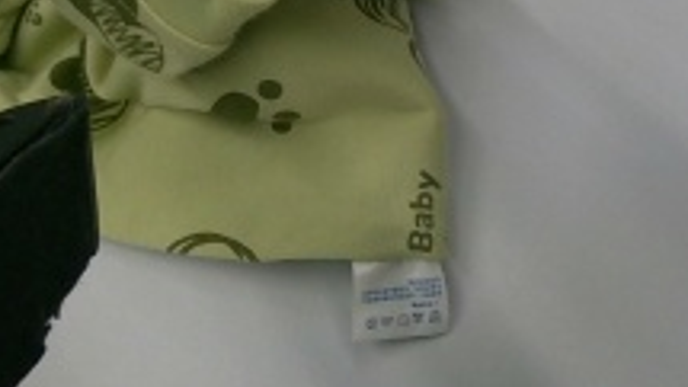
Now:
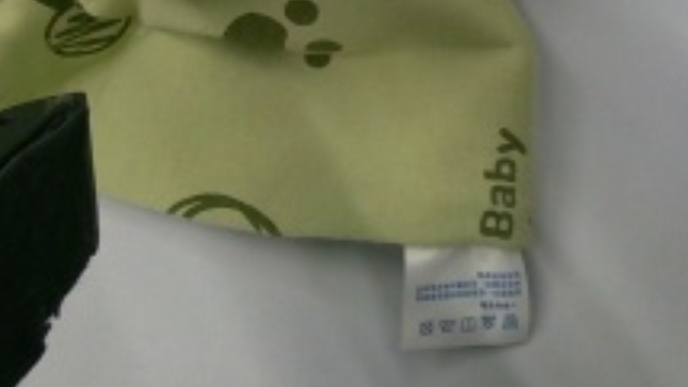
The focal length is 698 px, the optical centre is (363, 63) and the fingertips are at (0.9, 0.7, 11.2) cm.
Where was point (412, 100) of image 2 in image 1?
[354, 153]
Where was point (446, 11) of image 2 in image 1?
[377, 85]
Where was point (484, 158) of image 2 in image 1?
[409, 193]
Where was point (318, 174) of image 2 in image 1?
[285, 212]
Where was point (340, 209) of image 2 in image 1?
[303, 237]
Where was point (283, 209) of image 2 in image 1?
[259, 240]
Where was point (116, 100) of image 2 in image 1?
[121, 165]
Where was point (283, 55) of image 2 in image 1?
[255, 124]
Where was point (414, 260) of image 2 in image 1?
[360, 272]
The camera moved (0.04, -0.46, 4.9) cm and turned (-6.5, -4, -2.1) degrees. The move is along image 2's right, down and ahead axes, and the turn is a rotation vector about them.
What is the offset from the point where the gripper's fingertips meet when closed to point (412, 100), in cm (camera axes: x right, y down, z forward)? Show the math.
In image 1: (354, 153)
Lens distortion: small
Without the rotation = (354, 153) rotated by (6.5, 4, 2.1) degrees = (401, 74)
Shift in y = 74 − 100 = -26 px
Pixels from centre = 74 − 63 = 11 px
Depth = (focal length × move down − pixels from centre × move ahead) / shift = (698 × (-0.46) − 11 × 4.9) / (-26) = (-321.08 − 53.9) / (-26) = -374.98 / (-26) = 14.4 cm
Right of the camera = (x − centre x) × depth / focal length = (412 − 363) × 14.4 / 698 = 1.0 cm
Down from the camera = (y − centre y) × depth / focal length = (100 − 63) × 14.4 / 698 = 0.8 cm
From the fingertips = (right, down, depth) − fingertips = (1.0, 0.8, 14.4) − (0.9, 0.7, 11.2) = (0.1, 0.1, 3.2) cm
Between the fingers? no
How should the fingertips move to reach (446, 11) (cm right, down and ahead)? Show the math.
In image 1: (377, 85)
Lens distortion: small
Without the rotation = (377, 85) rotated by (6.5, 4, 2.1) degrees = (427, 7)
Shift in x = 427 − 446 = -19 px
Pixels from centre = 427 − 363 = 64 px
Depth = (focal length × move right − pixels from centre × move ahead) / shift = (698 × 0.04 − 64 × 4.9) / (-19) = (27.92 − 313.6) / (-19) = -285.68 / (-19) = 15.0 cm
Right of the camera = (x − centre x) × depth / focal length = (446 − 363) × 15.0 / 698 = 1.8 cm
Down from the camera = (y − centre y) × depth / focal length = (11 − 63) × 15.0 / 698 = -1.1 cm
From the fingertips = (right, down, depth) − fingertips = (1.8, -1.1, 15.0) − (0.9, 0.7, 11.2) = (0.9, -1.8, 3.8) cm
Between the fingers? no
